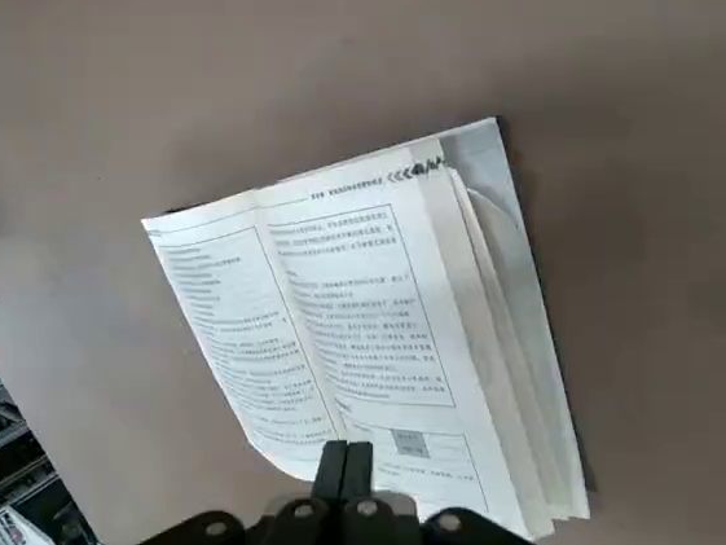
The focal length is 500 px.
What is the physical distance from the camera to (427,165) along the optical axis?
23.8 cm

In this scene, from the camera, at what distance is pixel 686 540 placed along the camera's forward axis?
26.2cm

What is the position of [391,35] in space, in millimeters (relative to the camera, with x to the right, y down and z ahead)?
(14, -117, 250)

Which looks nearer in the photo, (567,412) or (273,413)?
(567,412)

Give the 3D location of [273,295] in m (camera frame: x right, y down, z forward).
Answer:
(-0.062, 0.016, 0.348)

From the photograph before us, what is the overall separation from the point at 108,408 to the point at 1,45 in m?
0.513

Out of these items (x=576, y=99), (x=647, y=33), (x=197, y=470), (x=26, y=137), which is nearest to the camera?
(x=647, y=33)

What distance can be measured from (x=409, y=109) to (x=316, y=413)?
23.2 cm

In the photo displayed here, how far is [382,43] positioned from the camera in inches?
10.04

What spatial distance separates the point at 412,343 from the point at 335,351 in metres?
0.063

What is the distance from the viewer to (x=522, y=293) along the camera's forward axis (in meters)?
0.253

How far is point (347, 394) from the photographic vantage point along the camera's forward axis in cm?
32.9

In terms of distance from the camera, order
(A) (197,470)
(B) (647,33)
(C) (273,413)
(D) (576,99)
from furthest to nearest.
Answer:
(A) (197,470) > (C) (273,413) > (D) (576,99) > (B) (647,33)

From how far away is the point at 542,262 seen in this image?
0.249m

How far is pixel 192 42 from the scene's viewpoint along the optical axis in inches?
13.31

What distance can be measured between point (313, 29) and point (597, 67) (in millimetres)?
151

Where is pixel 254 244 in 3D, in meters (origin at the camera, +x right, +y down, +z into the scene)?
(-0.072, -0.019, 0.338)

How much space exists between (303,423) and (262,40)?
0.269 m

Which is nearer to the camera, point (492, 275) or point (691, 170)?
point (691, 170)

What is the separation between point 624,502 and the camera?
276 millimetres

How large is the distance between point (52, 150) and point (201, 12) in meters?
0.303

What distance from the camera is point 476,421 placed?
27.1 centimetres

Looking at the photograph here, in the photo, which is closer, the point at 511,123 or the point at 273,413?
the point at 511,123
